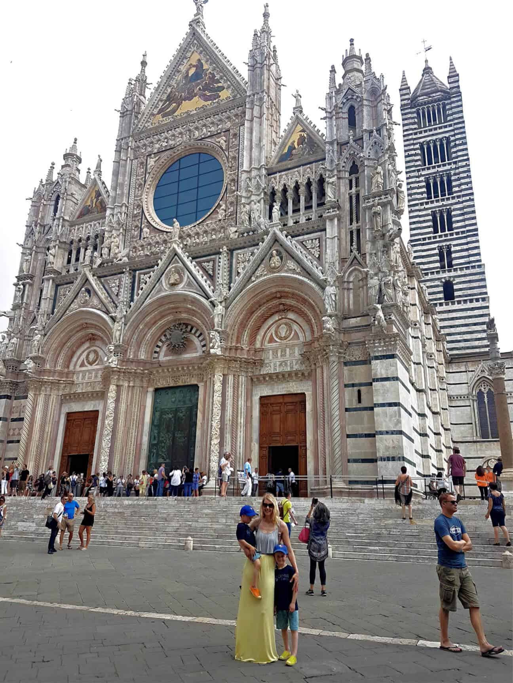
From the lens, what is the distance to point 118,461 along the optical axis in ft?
73.7

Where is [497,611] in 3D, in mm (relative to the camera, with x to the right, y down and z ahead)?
(2955, 3314, 6449)

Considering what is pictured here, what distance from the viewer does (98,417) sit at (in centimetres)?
2461

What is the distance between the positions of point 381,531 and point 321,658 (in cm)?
801

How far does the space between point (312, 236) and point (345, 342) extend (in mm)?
5493

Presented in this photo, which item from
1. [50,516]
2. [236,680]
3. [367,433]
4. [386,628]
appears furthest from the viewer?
[367,433]

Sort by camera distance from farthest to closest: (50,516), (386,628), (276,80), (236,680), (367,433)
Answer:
(276,80) → (367,433) → (50,516) → (386,628) → (236,680)

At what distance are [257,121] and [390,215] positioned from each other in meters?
9.42

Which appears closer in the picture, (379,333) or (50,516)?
(50,516)

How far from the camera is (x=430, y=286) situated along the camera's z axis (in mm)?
40250

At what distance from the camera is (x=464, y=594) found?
510 cm

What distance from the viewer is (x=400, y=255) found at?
2402 cm

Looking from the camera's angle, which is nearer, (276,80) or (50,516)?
(50,516)

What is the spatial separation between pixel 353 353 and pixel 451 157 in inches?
1265

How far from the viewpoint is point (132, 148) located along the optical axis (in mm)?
29797

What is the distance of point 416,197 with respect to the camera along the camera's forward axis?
1731 inches

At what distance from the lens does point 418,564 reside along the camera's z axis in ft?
34.5

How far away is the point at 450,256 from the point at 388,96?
64.1 ft

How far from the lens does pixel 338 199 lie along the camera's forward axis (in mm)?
22859

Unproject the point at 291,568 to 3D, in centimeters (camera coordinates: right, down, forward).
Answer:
(34, 219, 508)

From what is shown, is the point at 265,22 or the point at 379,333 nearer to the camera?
the point at 379,333

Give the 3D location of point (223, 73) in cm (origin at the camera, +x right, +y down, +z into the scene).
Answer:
(-186, -1491, 2919)

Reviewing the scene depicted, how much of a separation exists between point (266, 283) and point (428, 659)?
18.5 metres
